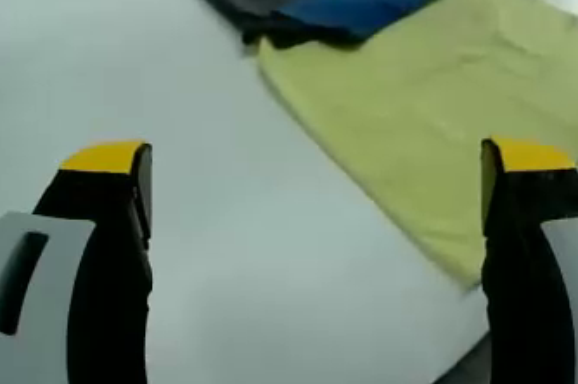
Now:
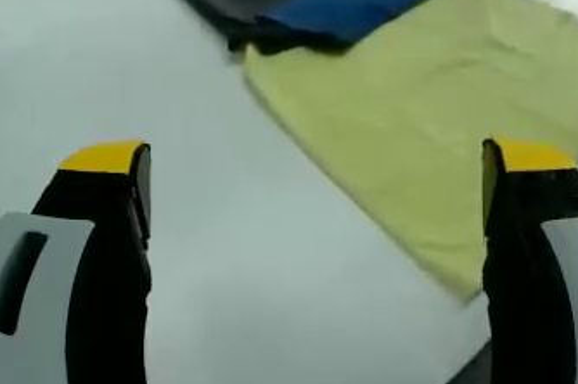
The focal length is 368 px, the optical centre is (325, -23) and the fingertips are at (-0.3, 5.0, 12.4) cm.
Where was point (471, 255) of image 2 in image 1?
[473, 246]
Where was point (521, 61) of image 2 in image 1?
[528, 60]
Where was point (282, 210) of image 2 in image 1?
[292, 198]
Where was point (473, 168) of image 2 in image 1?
[474, 165]
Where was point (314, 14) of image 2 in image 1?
[327, 11]
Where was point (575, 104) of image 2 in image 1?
out of view
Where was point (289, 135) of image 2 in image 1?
[301, 125]
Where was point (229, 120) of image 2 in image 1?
[241, 110]
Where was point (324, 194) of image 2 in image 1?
[333, 183]
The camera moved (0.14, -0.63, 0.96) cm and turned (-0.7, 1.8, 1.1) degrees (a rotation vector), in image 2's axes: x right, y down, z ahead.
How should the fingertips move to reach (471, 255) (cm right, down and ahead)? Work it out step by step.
Match in image 1: (473, 246)
Lens distortion: too large to triangulate
Estimated depth ≈ 14.7 cm
Right of the camera ≈ 8.0 cm
Down from the camera ≈ 15.2 cm
Offset = (right, down, depth) - fingertips = (8.0, 15.2, 14.7) - (-0.3, 5.0, 12.4) = (8.3, 10.2, 2.3) cm
Is that point where the fingertips would close? no
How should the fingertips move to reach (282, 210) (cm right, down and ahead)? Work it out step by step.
Match in image 1: (292, 198)
Lens distortion: too large to triangulate
Estimated depth ≈ 17.5 cm
Right of the camera ≈ -2.4 cm
Down from the camera ≈ 13.0 cm
Offset = (right, down, depth) - fingertips = (-2.4, 13.0, 17.5) - (-0.3, 5.0, 12.4) = (-2.1, 8.0, 5.1) cm
Is that point where the fingertips would close? no
